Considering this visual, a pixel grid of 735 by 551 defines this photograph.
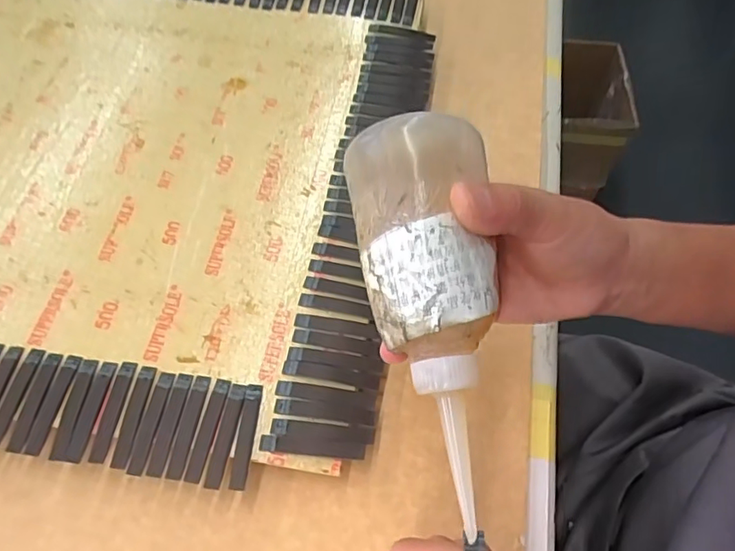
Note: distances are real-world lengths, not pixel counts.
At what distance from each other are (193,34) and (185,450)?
35.7cm

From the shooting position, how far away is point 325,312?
35.8cm

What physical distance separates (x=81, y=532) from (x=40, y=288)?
0.155 m

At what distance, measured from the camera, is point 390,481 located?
0.325 m

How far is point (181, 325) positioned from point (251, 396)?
0.223 feet

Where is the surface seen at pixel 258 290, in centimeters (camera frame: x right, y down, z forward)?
(-7.3, 1.0, 36.5)

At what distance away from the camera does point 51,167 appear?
40.7 centimetres

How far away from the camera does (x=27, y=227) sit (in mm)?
382

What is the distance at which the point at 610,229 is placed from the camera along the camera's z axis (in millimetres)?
266

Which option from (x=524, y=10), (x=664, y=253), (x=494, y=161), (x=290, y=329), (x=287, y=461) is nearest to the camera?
(x=664, y=253)

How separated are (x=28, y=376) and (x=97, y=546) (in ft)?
0.349

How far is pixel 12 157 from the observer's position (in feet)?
1.351

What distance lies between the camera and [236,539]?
1.016 ft

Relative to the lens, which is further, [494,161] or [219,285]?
[494,161]

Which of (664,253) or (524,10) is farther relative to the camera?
(524,10)

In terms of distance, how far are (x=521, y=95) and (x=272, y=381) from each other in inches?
12.88

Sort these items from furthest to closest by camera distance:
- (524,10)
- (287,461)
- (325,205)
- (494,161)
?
1. (524,10)
2. (494,161)
3. (325,205)
4. (287,461)

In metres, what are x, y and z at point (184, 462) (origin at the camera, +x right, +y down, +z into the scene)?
(-0.102, 0.104, 0.307)

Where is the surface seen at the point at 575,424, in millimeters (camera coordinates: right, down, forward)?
(184, 132, 485)

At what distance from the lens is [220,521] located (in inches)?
12.35

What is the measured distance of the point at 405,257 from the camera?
0.738 ft

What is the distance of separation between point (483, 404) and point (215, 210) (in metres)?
0.227

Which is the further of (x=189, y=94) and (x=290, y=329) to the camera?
(x=189, y=94)
